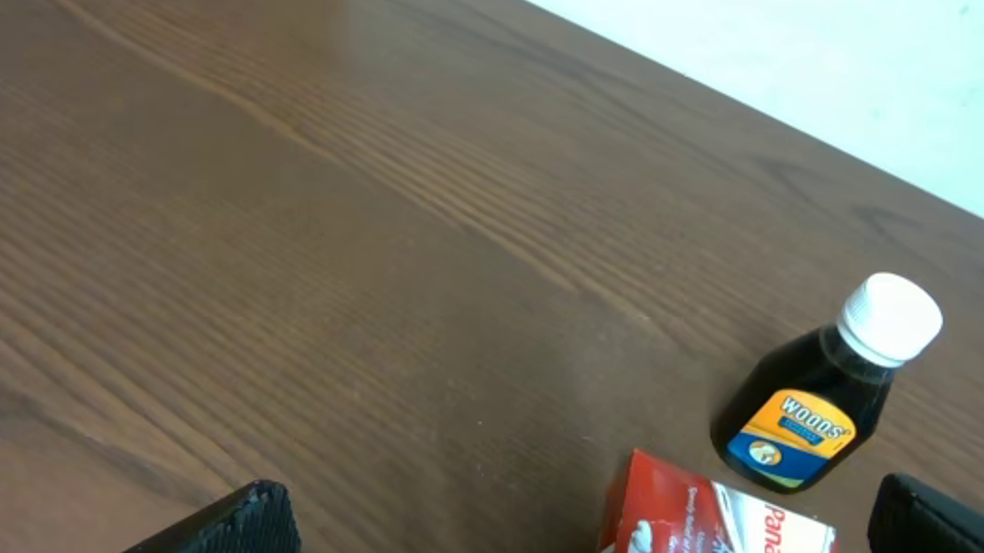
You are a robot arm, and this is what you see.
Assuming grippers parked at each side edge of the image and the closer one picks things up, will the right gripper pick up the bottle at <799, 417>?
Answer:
Yes
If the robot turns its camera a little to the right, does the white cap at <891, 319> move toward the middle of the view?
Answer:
Yes
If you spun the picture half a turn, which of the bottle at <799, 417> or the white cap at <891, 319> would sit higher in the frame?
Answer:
The bottle
